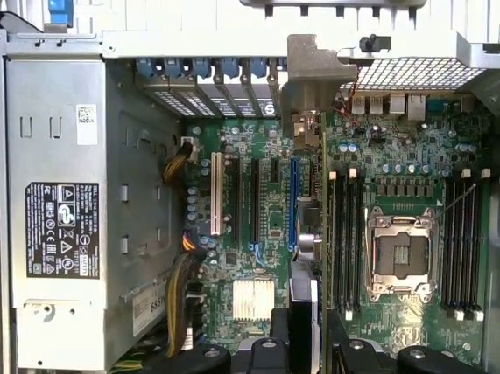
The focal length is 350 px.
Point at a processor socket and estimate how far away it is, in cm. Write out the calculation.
Pixel: (404, 257)
Endpoints: (401, 293), (402, 215)
Apparent span = √((402 - 401)² + (293 - 215)²) = 78 px
Actual span ≈ 8.3 cm
Depth = focal length · actual span / apparent span = 350 · 8.3 / 78 = 37.2 cm
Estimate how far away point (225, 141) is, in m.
0.365
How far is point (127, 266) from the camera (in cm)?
25.9
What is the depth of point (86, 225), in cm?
22.8
